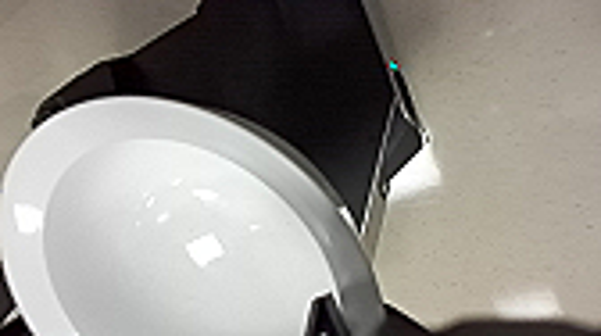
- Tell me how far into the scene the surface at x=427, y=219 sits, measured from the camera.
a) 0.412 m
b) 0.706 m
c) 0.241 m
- b)
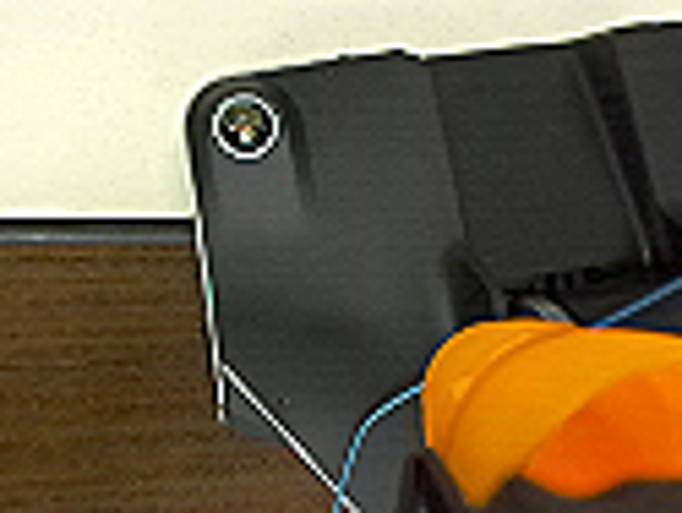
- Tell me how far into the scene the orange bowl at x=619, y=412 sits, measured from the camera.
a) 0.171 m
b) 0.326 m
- a)
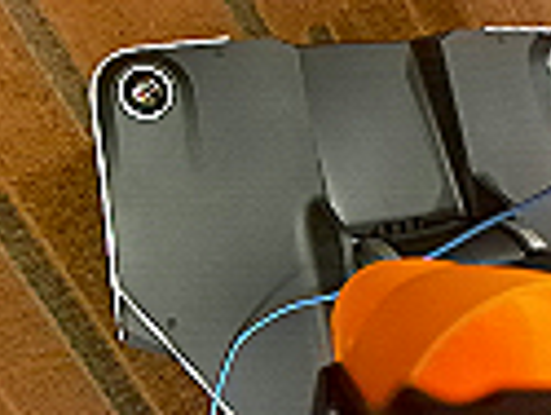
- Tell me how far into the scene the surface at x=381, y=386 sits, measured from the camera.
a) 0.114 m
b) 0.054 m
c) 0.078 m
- a)
